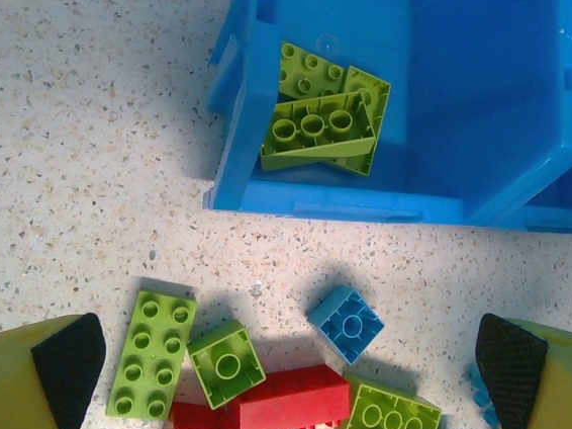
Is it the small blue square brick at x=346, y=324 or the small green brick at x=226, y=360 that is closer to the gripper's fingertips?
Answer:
small green brick
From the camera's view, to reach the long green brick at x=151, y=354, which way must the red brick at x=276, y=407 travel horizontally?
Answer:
left
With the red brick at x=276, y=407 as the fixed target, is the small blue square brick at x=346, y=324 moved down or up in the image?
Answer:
down
